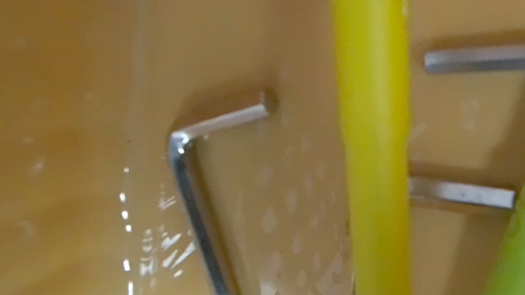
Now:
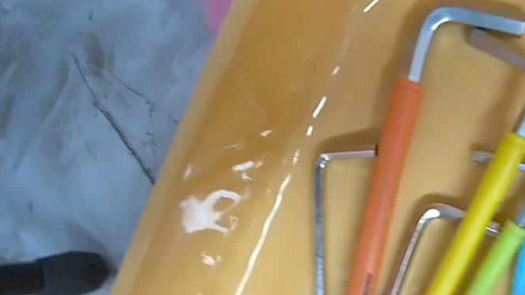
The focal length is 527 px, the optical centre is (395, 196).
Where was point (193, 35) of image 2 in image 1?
out of view
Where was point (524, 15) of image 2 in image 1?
out of view
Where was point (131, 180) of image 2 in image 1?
out of view
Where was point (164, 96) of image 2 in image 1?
out of view
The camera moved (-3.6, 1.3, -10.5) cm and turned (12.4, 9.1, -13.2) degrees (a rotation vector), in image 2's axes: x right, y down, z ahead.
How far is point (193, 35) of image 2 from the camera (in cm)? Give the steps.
Match in image 1: out of view, so can't triangulate
Estimated depth ≈ 21.6 cm
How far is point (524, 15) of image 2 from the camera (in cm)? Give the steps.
Match in image 1: out of view, so can't triangulate
Estimated depth ≈ 19.1 cm
